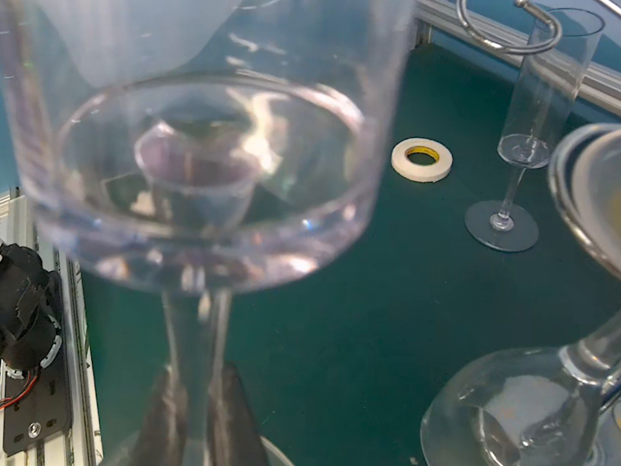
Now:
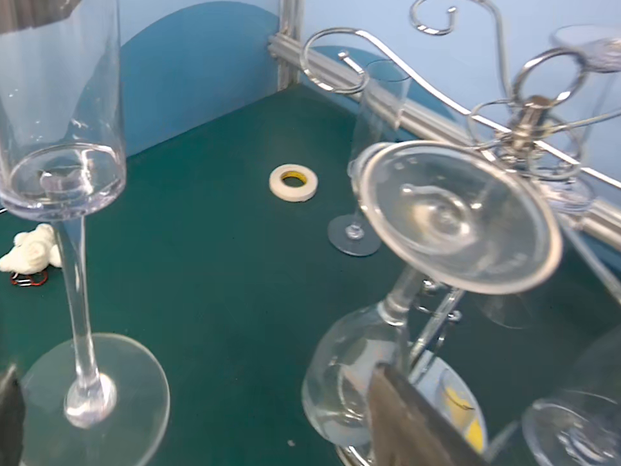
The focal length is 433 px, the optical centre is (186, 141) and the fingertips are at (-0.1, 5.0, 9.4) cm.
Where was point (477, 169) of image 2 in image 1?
out of view
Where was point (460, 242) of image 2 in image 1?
out of view
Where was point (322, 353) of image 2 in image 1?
[458, 385]
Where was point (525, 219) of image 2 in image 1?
out of view
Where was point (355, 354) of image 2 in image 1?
[498, 387]
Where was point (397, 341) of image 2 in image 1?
[582, 397]
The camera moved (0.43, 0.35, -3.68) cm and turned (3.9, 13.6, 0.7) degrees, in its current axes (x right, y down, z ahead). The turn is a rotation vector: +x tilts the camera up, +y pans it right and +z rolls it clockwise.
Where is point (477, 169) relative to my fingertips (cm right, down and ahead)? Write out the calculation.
In image 1: out of view, so can't triangulate
Depth ≈ 18.8 cm
Right of the camera = (x - centre x) * depth / focal length = (477 - 186) * 18.8 / 433 = 12.6 cm
Down from the camera = (y - centre y) * depth / focal length = (169 - 141) * 18.8 / 433 = 1.2 cm
From the fingertips = (right, down, depth) - fingertips = (12.6, 1.2, 18.8) - (-0.1, 5.0, 9.4) = (12.7, -3.8, 9.4) cm
If I closed now, would that point be between the fingertips? no
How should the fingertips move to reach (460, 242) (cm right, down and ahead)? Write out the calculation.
In image 1: out of view, so can't triangulate
Depth ≈ 16.8 cm
Right of the camera ≈ 10.6 cm
Down from the camera ≈ 3.7 cm
From the fingertips = (right, down, depth) - fingertips = (10.6, 3.7, 16.8) - (-0.1, 5.0, 9.4) = (10.7, -1.3, 7.4) cm
If I closed now, would that point be between the fingertips? no
